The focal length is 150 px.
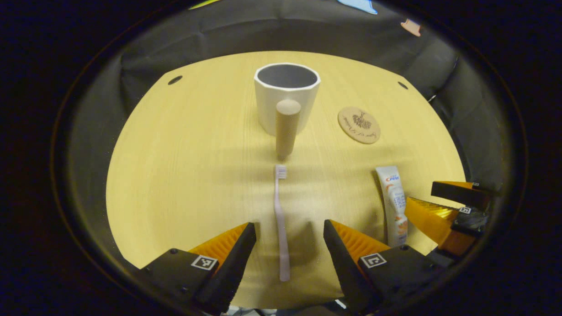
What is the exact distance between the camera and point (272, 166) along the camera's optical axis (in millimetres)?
189

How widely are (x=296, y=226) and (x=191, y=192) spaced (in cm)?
14.6

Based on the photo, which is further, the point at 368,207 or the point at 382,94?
the point at 382,94

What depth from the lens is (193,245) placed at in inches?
5.27

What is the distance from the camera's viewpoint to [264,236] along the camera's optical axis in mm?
148

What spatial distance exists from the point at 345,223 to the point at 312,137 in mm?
147

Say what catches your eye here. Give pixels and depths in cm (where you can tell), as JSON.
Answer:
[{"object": "toothpaste", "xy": [394, 204]}, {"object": "white cup", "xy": [286, 94], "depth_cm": 13.9}, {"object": "wooden handle", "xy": [286, 126]}, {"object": "pale pink toothbrush", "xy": [281, 223], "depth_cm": 15.3}]

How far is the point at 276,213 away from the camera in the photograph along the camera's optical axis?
16.0 cm

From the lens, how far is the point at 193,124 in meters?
0.21

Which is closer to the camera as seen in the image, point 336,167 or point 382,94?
point 336,167

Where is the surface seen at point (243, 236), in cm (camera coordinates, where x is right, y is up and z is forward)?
(-3.2, -7.3, 10.2)

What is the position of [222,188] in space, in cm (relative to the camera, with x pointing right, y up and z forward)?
(-7.5, -4.4, 17.4)

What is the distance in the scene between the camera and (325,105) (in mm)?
248

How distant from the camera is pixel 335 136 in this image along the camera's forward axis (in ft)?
0.72

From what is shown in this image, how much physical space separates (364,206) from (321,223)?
0.07 meters

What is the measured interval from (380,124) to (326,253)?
0.916 feet

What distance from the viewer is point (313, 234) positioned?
15.1 cm
